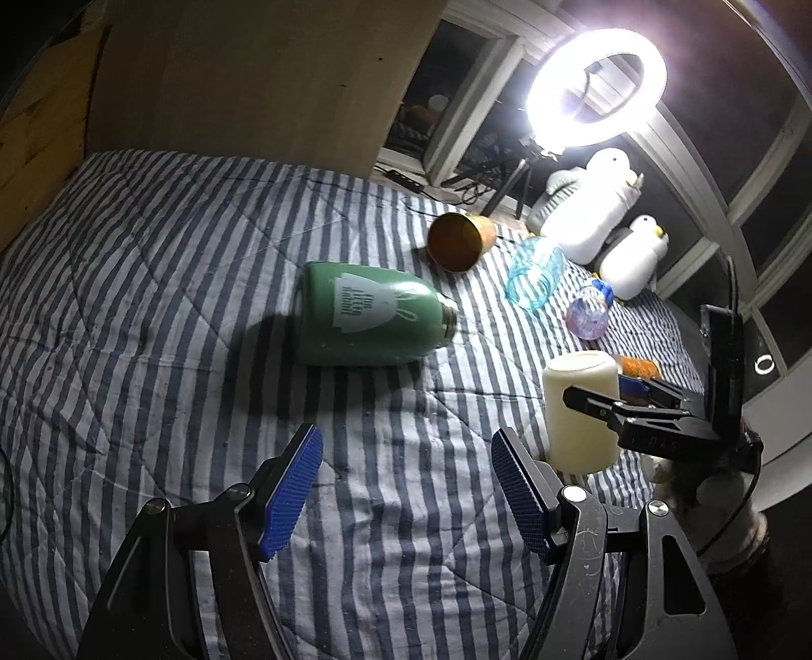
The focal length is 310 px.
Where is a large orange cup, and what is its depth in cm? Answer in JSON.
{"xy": [458, 239], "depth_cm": 36.2}
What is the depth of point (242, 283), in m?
0.254
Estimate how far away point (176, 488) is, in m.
0.147
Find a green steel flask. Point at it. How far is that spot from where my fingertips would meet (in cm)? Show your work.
Where the fingertips would meet: pixel (405, 428), depth ≈ 13.1 cm
Green steel flask: pixel (356, 315), depth ≈ 20.4 cm
Forward = object depth - fingertip depth = 20.4 - 13.1 = 7.3 cm
Right of the fingertips ≈ -3.2 cm
Down from the fingertips ≈ -5.6 cm
Distance = sqrt(forward^2 + right^2 + down^2) = sqrt(7.3^2 + (-3.2)^2 + (-5.6)^2) = 9.7 cm
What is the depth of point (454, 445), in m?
0.249
